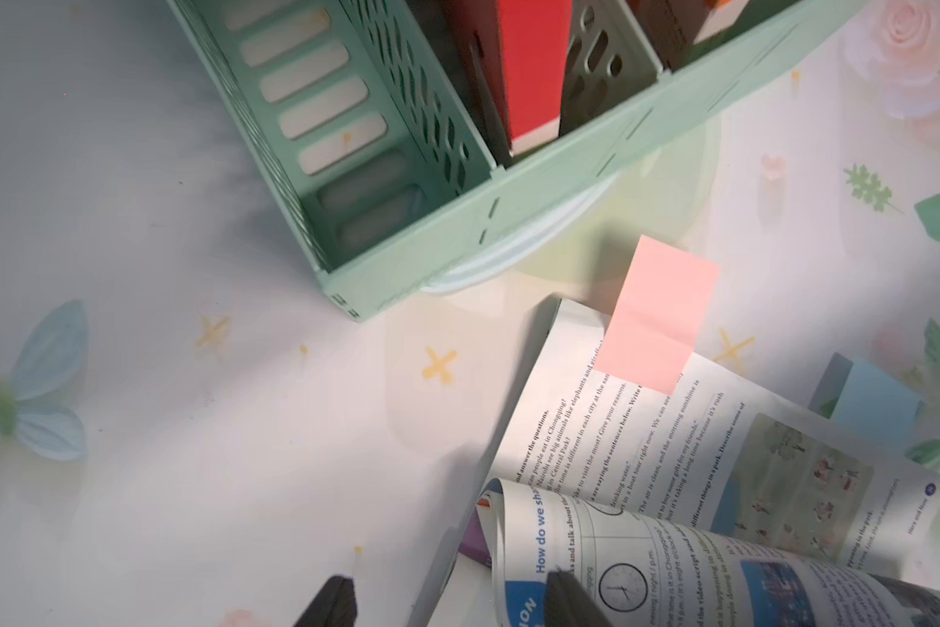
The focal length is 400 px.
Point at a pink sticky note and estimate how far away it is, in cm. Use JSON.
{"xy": [668, 287], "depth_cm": 25.4}
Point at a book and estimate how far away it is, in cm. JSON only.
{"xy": [624, 469], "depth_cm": 24.8}
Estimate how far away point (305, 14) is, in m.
0.256
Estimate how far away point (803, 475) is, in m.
0.250
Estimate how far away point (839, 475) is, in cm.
25.0
